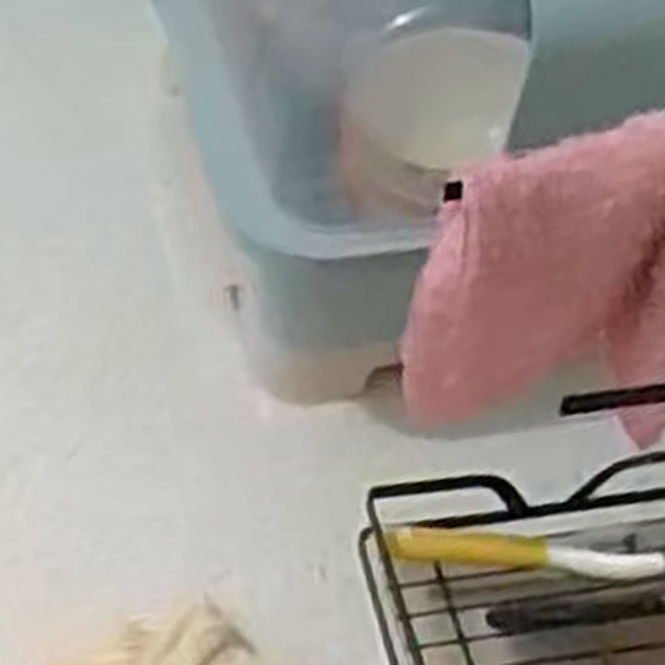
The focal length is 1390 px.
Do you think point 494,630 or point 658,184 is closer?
point 658,184

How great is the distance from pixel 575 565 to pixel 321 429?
0.610ft

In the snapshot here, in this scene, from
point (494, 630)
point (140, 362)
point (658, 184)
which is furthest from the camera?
point (140, 362)

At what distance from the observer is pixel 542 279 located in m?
0.61

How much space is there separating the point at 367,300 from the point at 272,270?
0.06m

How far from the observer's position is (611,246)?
60.0cm

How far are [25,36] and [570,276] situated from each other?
62.3 cm

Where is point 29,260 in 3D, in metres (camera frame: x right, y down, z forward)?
(-0.206, -0.049, 0.936)

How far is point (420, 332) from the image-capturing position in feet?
2.03

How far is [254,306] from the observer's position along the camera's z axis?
2.879 feet

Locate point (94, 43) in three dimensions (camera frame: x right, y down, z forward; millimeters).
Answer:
(-181, -220, 1059)

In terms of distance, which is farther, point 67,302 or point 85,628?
point 67,302

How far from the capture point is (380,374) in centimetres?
85.2

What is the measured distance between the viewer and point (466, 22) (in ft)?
2.79

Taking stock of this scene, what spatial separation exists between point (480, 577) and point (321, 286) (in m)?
0.22

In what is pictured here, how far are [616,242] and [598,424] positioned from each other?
0.28 m

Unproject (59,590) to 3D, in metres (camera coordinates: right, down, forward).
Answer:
(-0.151, 0.142, 0.755)

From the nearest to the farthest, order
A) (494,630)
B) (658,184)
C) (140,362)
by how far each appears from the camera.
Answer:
1. (658,184)
2. (494,630)
3. (140,362)

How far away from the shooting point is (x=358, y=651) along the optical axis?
2.411ft

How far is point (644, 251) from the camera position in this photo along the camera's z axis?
0.60 meters

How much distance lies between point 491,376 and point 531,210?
0.09 metres

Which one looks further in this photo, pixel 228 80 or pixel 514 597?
pixel 228 80

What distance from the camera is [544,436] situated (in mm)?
855
